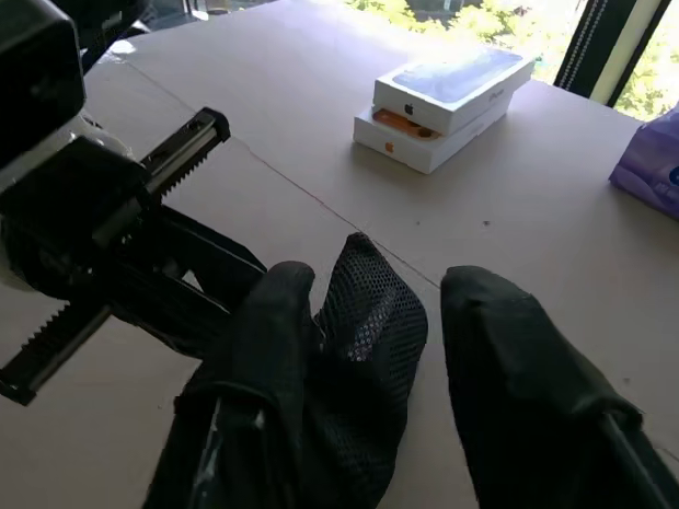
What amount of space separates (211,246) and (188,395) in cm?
7.9

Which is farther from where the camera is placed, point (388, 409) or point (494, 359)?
point (388, 409)

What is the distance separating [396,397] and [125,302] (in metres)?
0.14

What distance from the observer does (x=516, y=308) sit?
0.230 ft

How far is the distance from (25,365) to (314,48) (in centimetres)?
59.1

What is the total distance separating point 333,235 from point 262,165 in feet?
0.39

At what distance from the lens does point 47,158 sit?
0.12 metres

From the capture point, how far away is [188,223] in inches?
5.66

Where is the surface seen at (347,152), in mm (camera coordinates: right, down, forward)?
(8, -102, 437)

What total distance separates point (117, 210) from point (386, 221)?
26.1 centimetres

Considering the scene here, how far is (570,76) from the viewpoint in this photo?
27.22 inches

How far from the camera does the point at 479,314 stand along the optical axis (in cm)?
6.9

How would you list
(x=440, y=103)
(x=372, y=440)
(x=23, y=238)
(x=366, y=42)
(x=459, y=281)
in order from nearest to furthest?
(x=459, y=281), (x=23, y=238), (x=372, y=440), (x=440, y=103), (x=366, y=42)

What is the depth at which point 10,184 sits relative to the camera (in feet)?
0.39

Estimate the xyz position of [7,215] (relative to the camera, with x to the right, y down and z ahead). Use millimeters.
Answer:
(-93, -11, 119)

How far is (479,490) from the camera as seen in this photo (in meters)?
0.07

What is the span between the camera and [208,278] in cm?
13.6

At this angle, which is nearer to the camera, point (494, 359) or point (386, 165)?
point (494, 359)

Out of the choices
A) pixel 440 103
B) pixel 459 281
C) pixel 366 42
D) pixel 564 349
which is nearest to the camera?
pixel 564 349

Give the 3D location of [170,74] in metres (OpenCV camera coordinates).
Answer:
(-0.214, -0.228, 0.544)

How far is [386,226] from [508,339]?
30.0 cm

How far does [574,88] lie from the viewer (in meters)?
0.70

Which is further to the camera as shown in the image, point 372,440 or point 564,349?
point 372,440
